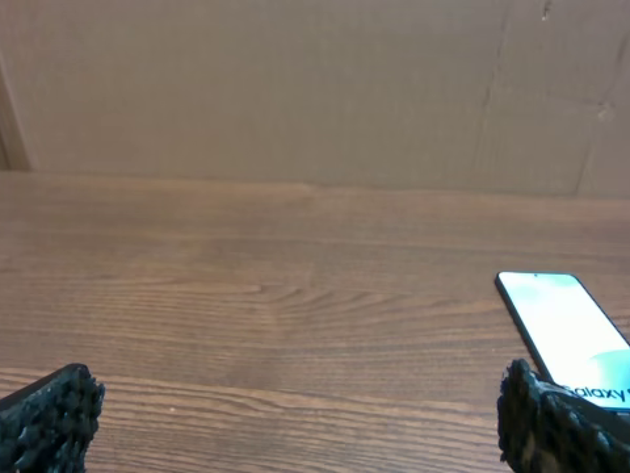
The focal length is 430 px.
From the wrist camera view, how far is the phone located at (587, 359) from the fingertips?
I'd put it at 314 millimetres.
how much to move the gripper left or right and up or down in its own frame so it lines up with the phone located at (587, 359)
Shift 213 millimetres right and 150 millimetres down.
